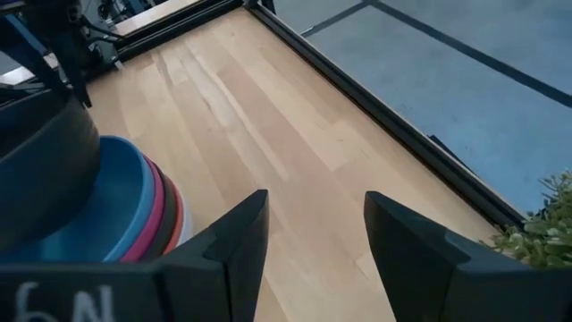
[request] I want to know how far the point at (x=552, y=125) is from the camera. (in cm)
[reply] The camera is 129.0 centimeters from the point at (x=552, y=125).
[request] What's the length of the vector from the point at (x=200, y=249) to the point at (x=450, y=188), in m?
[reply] It's about 0.355 meters.
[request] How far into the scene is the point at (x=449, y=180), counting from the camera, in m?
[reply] Approximately 0.346 meters.
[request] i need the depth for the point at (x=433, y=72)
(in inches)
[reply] It's 62.9 inches away.
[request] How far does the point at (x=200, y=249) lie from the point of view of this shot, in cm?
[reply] Its depth is about 6.6 centimeters.
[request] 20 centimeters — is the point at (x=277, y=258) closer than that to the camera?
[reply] No
